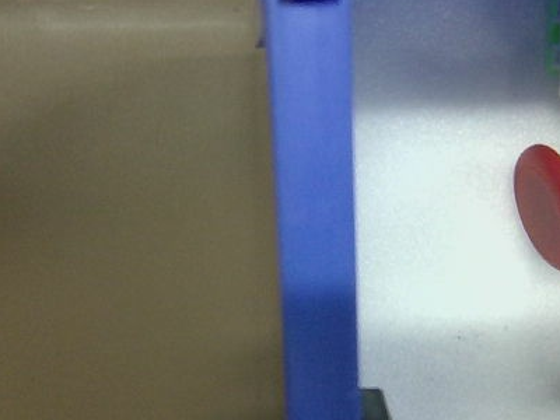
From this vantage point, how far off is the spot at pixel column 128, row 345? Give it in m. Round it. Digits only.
0.29
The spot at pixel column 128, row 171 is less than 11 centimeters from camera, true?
Nope
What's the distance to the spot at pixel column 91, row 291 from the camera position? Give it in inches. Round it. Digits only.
11
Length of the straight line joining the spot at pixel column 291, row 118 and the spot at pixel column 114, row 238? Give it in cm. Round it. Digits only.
20
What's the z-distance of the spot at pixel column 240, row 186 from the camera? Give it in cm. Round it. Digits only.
28
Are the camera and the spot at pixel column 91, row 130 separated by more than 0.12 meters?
Yep
